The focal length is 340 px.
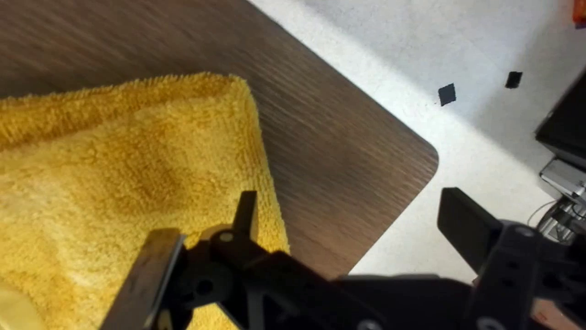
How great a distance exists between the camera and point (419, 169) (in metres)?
0.209

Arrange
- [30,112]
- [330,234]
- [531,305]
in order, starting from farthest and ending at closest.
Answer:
[330,234] → [30,112] → [531,305]

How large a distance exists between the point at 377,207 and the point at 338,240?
3.3cm

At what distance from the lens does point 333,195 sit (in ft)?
0.667

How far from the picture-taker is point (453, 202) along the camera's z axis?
0.488ft

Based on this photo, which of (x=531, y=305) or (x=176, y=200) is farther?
(x=176, y=200)

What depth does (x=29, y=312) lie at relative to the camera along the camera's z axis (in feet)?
0.552

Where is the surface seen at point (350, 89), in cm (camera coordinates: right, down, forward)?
(3.0, -4.0, 17.7)

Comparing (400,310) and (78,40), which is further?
(78,40)

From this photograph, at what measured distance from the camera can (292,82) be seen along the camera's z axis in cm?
16.8

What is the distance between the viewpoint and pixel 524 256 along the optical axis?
97mm

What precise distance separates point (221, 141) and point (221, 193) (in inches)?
1.11

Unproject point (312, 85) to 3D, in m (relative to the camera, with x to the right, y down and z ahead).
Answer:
(0.010, -0.041, 0.171)

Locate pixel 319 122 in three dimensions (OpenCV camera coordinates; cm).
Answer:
(1.4, -2.4, 18.1)

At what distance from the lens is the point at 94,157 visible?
14.8cm

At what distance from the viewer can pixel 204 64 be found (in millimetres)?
155

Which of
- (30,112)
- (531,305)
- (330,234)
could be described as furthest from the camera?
(330,234)

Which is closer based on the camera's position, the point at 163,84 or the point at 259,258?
the point at 259,258

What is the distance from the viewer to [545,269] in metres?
0.112

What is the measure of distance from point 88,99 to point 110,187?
1.59 inches

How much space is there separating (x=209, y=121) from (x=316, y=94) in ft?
0.186

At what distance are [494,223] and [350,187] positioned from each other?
0.088 metres

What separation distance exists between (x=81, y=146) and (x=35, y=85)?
0.032 m
